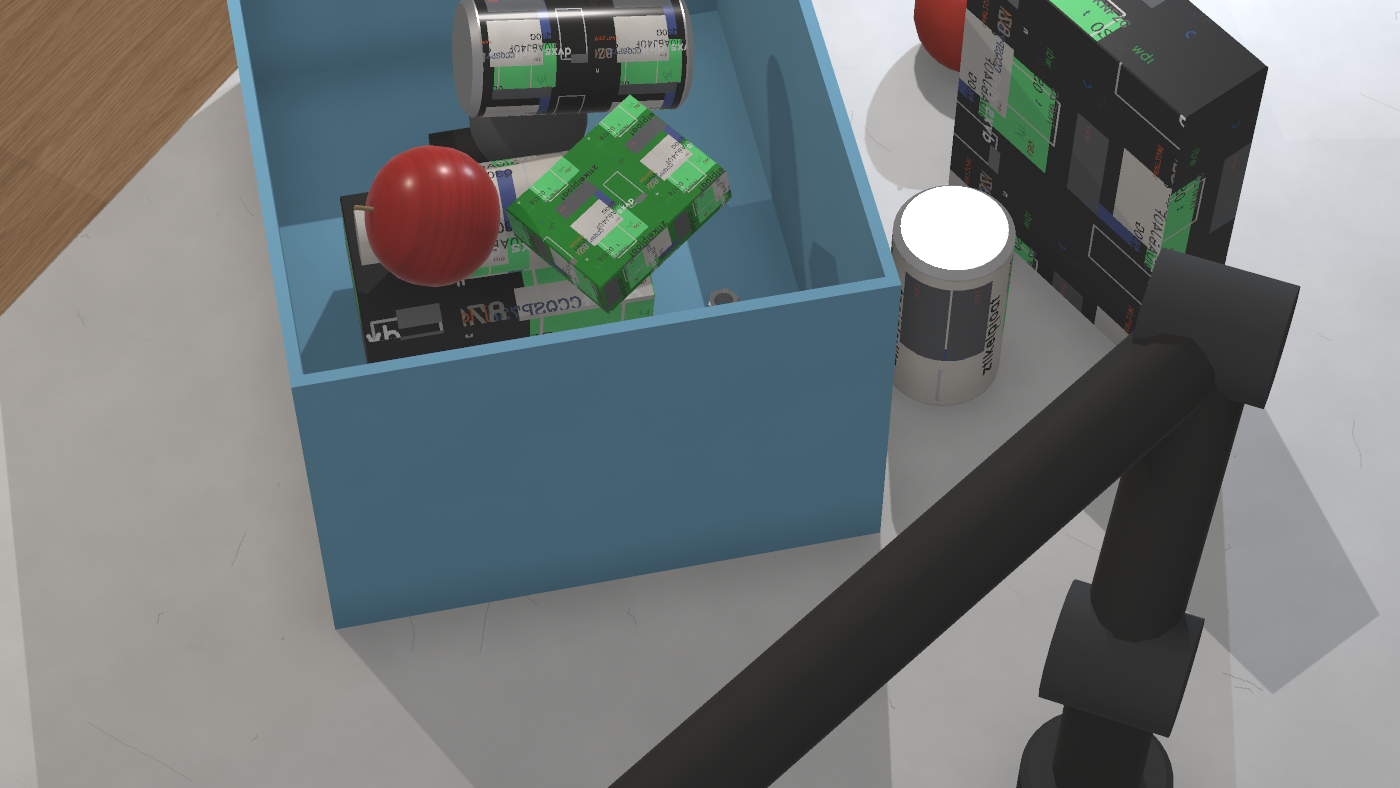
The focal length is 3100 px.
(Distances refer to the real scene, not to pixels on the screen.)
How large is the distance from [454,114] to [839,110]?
1.181 feet

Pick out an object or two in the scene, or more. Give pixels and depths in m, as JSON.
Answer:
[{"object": "can", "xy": [570, 55], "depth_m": 1.659}]

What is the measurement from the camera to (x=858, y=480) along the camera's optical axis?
164.7 cm

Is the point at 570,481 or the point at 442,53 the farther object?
the point at 442,53

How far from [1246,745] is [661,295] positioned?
0.425 metres

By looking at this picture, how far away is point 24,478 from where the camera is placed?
1714 mm

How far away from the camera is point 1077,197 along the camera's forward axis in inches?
67.58

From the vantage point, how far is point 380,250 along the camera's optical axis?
159.5 centimetres

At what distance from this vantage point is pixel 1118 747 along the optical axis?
1.501 m

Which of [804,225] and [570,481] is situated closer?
[570,481]

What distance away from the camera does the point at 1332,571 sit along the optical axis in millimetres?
1679

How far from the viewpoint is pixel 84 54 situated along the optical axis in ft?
9.396

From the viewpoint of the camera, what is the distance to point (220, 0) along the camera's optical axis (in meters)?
2.904

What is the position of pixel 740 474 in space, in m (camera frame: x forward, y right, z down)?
(1.619, 0.021, 0.042)

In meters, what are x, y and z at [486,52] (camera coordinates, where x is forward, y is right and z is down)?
(1.647, -0.113, -0.181)

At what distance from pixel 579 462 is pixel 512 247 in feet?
0.472

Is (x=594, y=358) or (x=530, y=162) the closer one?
(x=594, y=358)

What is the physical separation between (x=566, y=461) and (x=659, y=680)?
0.141 m
